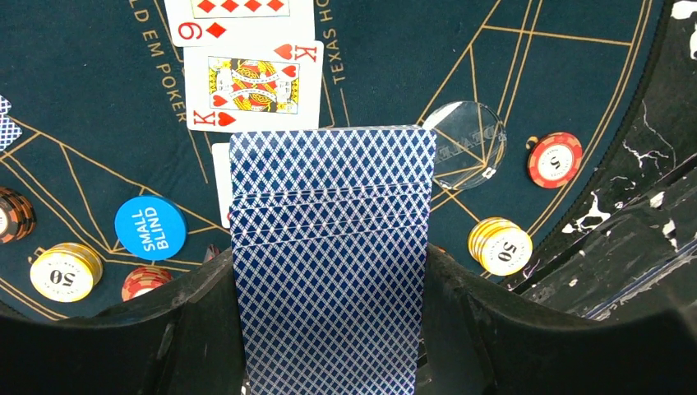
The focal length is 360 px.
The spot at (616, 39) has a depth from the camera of 0.24 m.
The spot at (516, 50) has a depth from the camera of 0.24 m.
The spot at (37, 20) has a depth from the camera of 0.21 m.
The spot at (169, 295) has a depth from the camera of 0.09 m.
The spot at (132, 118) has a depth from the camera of 0.23 m.
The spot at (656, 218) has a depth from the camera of 0.30 m.
